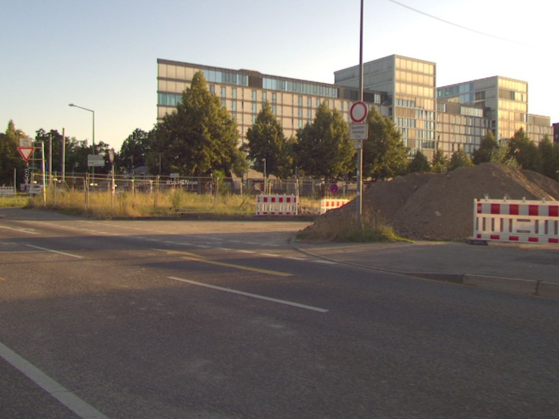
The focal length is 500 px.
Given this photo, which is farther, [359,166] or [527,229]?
[359,166]

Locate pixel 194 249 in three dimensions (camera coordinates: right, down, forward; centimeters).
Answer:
(-197, 90, 1150)

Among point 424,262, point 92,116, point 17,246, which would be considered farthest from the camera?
point 92,116

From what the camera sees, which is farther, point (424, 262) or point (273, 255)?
point (273, 255)

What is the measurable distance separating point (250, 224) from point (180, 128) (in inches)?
1354

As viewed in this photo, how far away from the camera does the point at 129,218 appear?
22.0 metres

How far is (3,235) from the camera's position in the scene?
572 inches

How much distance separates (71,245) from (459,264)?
8.89m

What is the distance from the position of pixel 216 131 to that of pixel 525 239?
156ft

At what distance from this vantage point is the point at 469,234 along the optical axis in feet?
47.8

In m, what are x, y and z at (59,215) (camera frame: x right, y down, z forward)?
(-10.47, 0.26, 23.21)

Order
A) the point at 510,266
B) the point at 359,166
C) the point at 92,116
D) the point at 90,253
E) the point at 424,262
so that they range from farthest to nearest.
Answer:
the point at 359,166 > the point at 92,116 > the point at 90,253 > the point at 424,262 > the point at 510,266

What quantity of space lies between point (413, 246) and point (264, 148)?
53067 mm

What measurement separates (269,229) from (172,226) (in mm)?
4006

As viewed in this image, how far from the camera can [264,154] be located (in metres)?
63.6

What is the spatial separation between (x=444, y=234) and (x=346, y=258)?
5.54 metres

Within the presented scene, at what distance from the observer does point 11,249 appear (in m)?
11.0

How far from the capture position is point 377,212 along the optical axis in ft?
55.1

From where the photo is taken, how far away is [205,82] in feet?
197

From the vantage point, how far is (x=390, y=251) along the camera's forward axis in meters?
11.1

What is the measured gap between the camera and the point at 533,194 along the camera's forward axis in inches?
631

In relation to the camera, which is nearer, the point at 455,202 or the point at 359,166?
the point at 455,202

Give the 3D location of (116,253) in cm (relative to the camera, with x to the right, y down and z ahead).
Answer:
(-352, 92, 1061)
